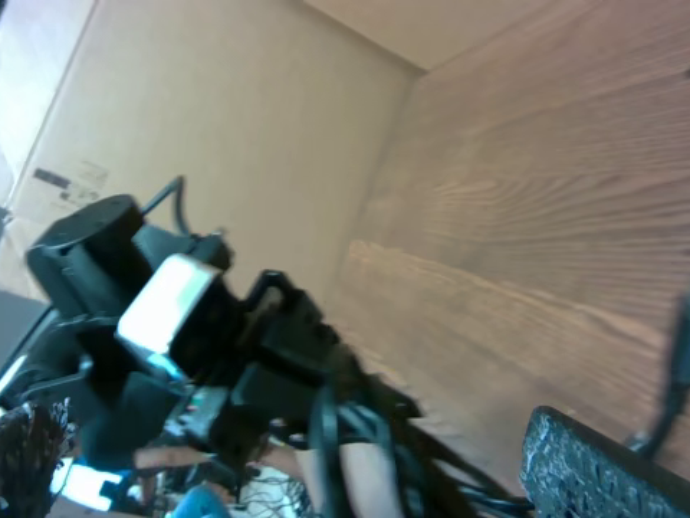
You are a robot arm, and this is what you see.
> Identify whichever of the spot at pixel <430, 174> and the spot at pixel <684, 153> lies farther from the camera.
The spot at pixel <430, 174>
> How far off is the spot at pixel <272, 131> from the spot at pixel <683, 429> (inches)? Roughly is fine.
34 in
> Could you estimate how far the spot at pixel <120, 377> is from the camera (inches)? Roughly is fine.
11 in
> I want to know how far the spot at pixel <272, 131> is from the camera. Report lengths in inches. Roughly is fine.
39 in
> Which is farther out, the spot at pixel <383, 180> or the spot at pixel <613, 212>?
The spot at pixel <383, 180>
